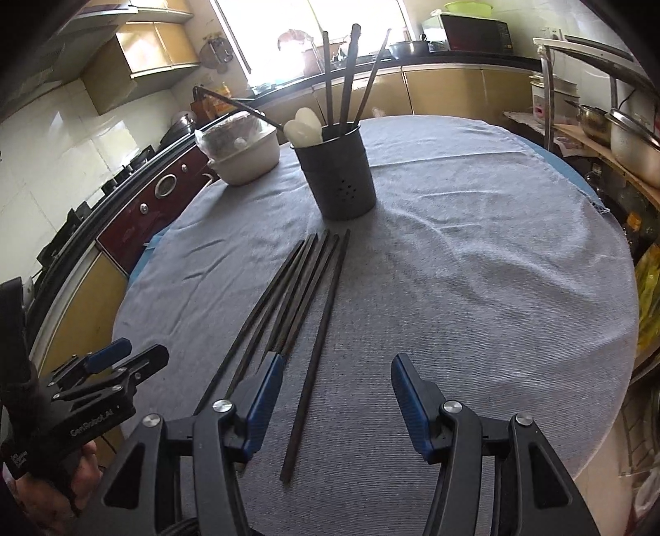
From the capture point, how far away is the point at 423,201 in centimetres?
27.6

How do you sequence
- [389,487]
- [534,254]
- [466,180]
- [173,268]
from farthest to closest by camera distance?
[173,268], [466,180], [534,254], [389,487]

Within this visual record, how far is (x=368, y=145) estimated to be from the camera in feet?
1.469

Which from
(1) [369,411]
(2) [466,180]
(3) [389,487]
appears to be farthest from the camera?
(2) [466,180]

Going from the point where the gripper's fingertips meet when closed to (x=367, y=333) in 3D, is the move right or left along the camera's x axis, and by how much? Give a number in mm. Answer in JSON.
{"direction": "right", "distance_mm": 24}

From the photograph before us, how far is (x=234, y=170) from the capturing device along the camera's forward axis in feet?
1.565

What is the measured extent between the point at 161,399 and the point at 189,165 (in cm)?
79.3

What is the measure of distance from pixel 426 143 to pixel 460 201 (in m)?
0.218

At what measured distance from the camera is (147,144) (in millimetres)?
1002

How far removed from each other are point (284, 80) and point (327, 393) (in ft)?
6.128

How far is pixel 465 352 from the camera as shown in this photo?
15.8 cm

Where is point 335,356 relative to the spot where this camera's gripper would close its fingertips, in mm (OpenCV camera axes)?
(0, 13, 60)

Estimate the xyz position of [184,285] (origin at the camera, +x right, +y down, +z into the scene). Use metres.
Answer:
(-0.220, -0.009, 0.326)

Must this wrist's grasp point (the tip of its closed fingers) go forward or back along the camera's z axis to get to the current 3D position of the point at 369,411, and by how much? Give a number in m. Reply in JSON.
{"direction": "forward", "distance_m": 0.026}

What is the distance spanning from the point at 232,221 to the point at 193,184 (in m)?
0.486

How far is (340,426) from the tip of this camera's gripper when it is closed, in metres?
0.060

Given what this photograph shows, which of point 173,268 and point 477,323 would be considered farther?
point 173,268

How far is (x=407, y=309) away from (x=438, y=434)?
5.23 inches

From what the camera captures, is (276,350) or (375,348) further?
(276,350)

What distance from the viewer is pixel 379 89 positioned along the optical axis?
34.55 inches

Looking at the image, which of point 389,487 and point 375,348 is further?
point 375,348

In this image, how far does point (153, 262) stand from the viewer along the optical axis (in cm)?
43.0

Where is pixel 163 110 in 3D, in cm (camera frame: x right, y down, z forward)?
(-115.0, -122.1, 108.3)

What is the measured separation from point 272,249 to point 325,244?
71mm

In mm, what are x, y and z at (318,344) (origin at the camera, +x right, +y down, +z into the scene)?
(-13, 42, 198)

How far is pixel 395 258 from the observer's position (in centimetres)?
23.3

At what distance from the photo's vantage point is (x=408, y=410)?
0.283ft
